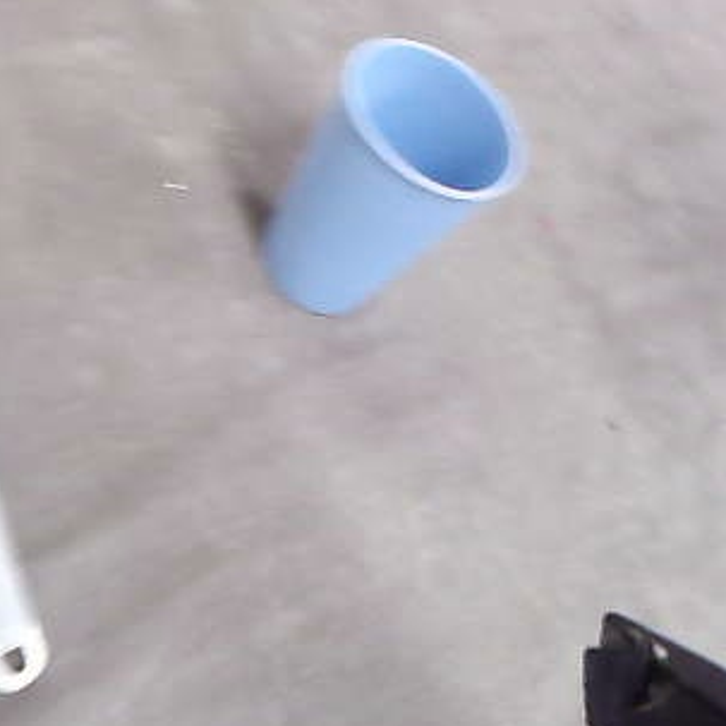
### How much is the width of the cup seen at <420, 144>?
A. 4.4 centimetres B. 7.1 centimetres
B

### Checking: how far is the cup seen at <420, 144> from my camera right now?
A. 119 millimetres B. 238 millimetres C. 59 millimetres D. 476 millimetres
D

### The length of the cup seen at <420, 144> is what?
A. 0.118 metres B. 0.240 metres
A

